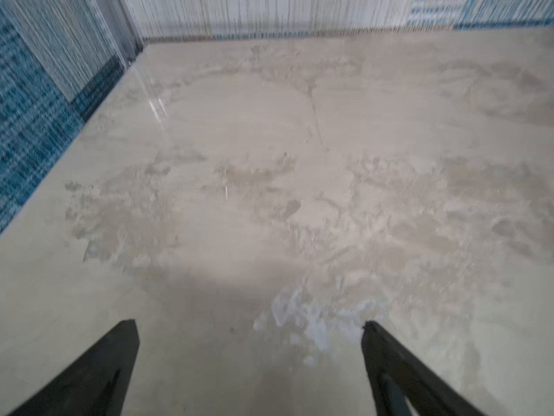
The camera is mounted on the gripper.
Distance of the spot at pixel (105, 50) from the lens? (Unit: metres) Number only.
0.342
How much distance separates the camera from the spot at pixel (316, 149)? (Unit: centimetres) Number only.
21.7
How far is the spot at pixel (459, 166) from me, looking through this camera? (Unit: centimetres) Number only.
20.5
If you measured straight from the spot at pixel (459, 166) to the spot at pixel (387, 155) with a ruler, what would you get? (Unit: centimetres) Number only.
5.2
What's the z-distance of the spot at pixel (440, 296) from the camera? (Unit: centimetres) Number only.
15.2
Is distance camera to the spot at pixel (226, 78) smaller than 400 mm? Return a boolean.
True
